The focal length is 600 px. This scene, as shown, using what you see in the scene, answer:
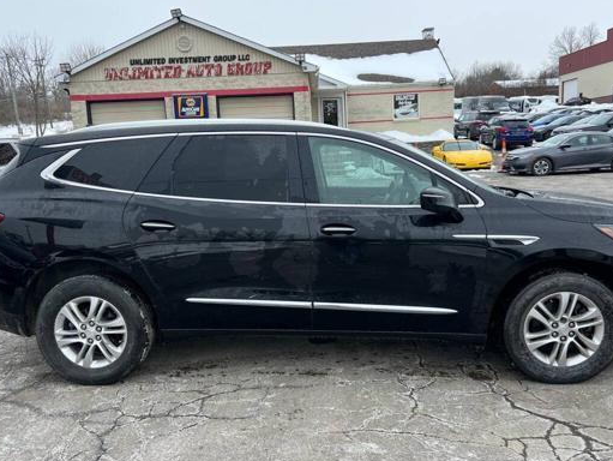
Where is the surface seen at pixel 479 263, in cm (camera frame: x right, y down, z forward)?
(111, 21, 383)

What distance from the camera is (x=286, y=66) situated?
81.9 feet

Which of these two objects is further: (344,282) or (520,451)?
(344,282)

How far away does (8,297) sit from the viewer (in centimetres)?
409

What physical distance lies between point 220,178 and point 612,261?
2.61 m

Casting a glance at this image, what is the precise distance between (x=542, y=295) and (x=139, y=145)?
9.38 ft

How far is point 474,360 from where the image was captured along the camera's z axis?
4.39m

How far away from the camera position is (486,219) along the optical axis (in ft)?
12.7

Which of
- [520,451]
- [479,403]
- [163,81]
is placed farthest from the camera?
[163,81]

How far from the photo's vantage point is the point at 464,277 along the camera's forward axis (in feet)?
12.6

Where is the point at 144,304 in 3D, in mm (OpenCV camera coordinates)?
(-1105, 504, 4091)

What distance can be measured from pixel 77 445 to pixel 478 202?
2.83 m

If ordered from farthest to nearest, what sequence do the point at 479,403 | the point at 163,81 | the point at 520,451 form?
the point at 163,81
the point at 479,403
the point at 520,451

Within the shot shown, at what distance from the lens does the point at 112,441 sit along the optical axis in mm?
3359

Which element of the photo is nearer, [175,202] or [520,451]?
[520,451]

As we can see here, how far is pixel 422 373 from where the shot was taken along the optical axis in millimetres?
4154

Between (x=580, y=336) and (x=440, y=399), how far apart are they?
101cm

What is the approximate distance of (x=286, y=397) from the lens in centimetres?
383

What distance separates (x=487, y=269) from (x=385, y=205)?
0.77 metres

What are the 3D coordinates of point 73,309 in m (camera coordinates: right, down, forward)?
(-1.56, 0.53, 4.01)

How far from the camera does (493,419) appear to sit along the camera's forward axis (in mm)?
3495

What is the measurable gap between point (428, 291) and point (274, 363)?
1.31 metres

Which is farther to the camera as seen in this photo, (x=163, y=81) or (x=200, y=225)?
(x=163, y=81)
